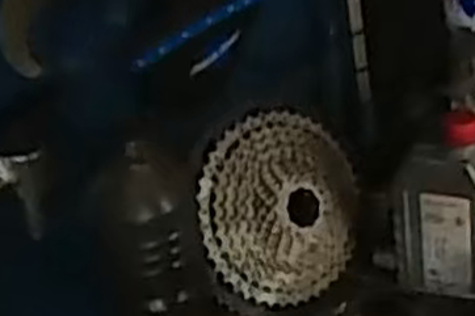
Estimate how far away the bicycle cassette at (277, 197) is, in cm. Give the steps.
Edges: (277, 107), (277, 311)
Real span: about 17.5 cm
Span in the image = 311 - 107 = 204 px
Focal length: about 980 px
Depth = focal length * real span / span in the image = 980 * 17.5 / 204 = 84.1 cm
